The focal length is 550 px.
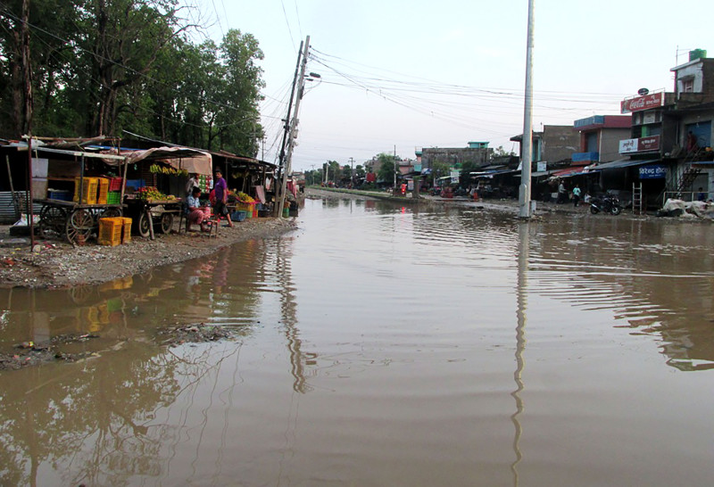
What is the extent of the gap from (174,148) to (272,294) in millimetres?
6937

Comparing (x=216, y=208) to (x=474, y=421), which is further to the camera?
(x=216, y=208)

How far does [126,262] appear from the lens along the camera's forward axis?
9.64 m

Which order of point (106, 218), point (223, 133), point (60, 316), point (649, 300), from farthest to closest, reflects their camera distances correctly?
1. point (223, 133)
2. point (106, 218)
3. point (649, 300)
4. point (60, 316)

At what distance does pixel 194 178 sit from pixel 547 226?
13608 mm

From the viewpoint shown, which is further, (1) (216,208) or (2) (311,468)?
(1) (216,208)

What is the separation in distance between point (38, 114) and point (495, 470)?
103 ft

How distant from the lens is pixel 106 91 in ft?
74.3

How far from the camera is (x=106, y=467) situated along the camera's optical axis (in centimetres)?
315

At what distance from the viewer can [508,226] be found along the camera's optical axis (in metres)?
22.3

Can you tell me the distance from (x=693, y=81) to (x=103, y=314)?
1404 inches

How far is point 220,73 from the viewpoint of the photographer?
3838cm

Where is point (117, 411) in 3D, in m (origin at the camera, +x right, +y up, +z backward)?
(-1.71, -1.20, -3.91)

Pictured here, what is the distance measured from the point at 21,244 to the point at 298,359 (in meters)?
7.43

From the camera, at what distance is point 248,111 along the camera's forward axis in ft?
131

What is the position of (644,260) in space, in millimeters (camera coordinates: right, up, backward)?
(6339, -364, -12094)

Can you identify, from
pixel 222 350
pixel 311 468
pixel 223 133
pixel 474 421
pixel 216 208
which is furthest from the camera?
pixel 223 133

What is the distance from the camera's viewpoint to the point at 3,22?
763 inches

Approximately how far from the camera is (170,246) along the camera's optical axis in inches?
476

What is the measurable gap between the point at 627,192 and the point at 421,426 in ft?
113

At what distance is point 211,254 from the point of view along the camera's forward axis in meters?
12.0

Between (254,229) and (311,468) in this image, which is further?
(254,229)

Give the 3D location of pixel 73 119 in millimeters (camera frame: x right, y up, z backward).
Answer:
(-14908, 6550, -28891)
